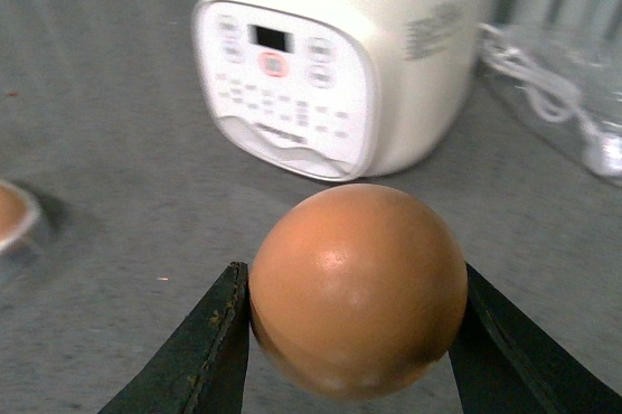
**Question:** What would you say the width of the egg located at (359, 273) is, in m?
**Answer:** Approx. 0.043 m

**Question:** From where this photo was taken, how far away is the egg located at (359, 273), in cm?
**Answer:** Approx. 7.6 cm

